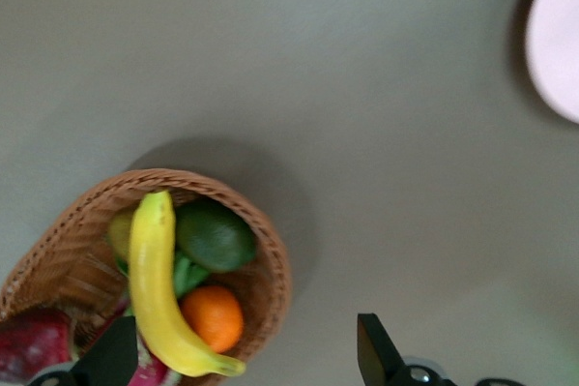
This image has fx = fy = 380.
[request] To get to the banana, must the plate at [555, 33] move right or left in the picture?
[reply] left
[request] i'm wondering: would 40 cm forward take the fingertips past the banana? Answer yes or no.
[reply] yes
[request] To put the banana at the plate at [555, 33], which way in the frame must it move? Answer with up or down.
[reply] up
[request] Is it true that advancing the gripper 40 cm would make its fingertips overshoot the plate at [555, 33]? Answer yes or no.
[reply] yes
